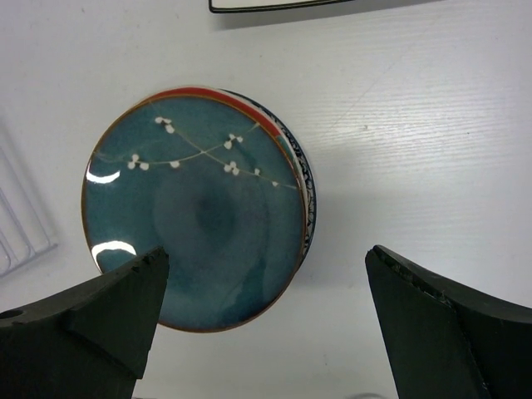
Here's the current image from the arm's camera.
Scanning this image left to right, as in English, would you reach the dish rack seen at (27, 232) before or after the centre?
before
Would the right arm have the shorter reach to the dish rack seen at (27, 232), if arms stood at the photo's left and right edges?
no
